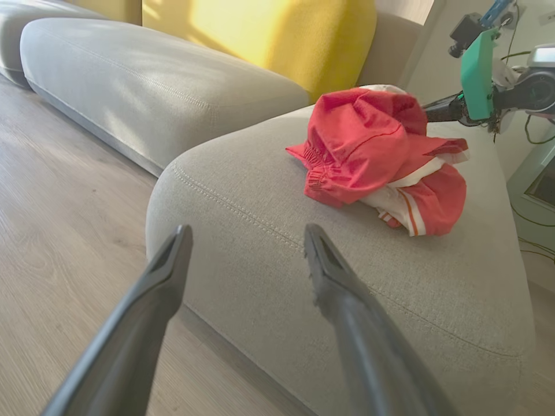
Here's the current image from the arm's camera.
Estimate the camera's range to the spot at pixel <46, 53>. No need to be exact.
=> Approx. 922 mm.
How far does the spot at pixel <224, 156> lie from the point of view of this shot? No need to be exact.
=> Approx. 432 mm.
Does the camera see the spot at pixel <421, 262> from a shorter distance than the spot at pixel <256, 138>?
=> Yep.
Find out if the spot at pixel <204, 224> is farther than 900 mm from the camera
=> Nope.
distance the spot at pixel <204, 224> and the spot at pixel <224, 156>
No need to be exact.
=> Approx. 115 mm.
